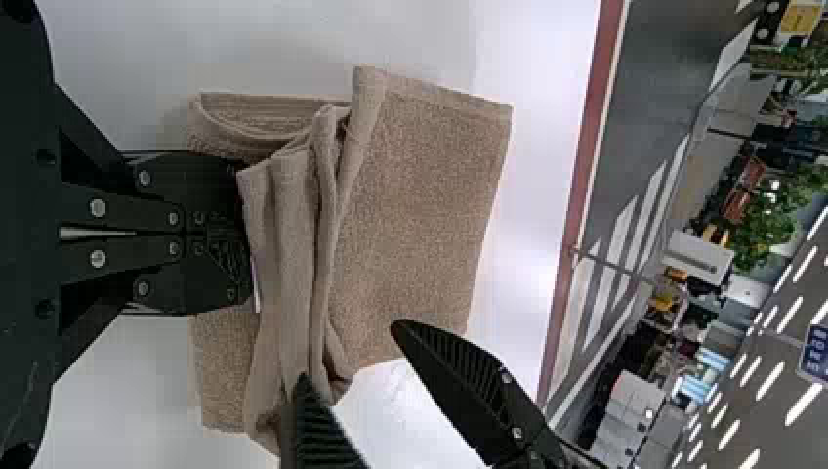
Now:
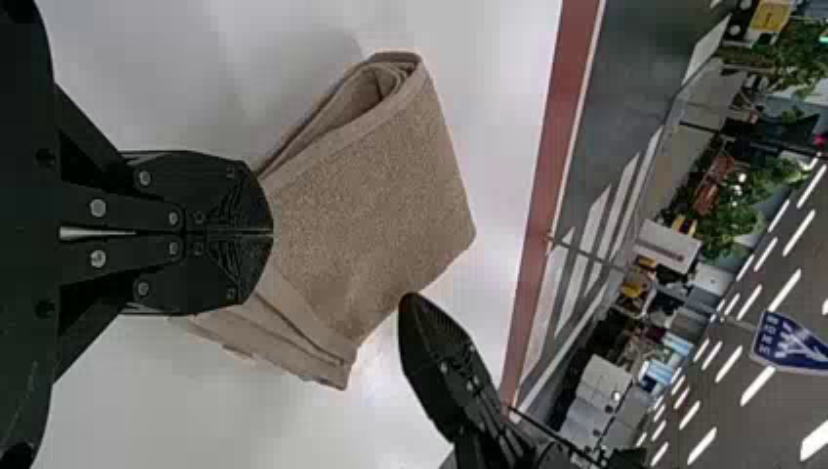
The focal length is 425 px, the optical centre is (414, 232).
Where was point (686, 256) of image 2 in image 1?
[719, 267]
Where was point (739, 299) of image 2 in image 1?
[777, 312]
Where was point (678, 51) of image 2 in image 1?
[703, 58]
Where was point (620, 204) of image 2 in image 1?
[647, 214]
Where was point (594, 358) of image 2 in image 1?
[624, 374]
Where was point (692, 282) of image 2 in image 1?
[725, 294]
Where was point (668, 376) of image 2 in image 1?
[704, 393]
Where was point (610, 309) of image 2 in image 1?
[639, 323]
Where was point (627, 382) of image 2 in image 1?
[660, 399]
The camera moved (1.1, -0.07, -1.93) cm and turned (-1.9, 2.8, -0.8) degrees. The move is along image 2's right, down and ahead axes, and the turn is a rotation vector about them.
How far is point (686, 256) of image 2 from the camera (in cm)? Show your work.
In image 1: (719, 267)
Lens distortion: small
Corrected for the turn = (719, 267) rotated by (1.9, -2.8, 0.8) degrees = (688, 256)
Parallax in x = 688 − 686 = 2 px, too small to triangulate
Depth by eye ≈ 711.2 cm
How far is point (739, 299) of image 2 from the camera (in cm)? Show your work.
In image 1: (777, 312)
Lens distortion: small
Corrected for the turn = (777, 312) rotated by (1.9, -2.8, 0.8) degrees = (740, 299)
Parallax in x = 740 − 739 = 1 px, too small to triangulate
Depth by eye ≈ 792.0 cm
